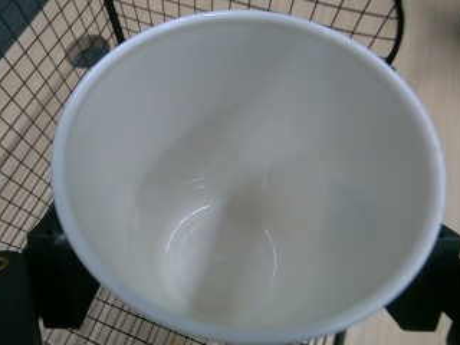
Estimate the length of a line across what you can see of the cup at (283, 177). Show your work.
Actual size ≈ 7.5 cm
Edge pixels: (52, 177), (444, 177)
Size in the image = 444 − 52 = 392 px
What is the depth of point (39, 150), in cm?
28.6
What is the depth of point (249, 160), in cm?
10.8
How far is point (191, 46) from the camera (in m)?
0.08
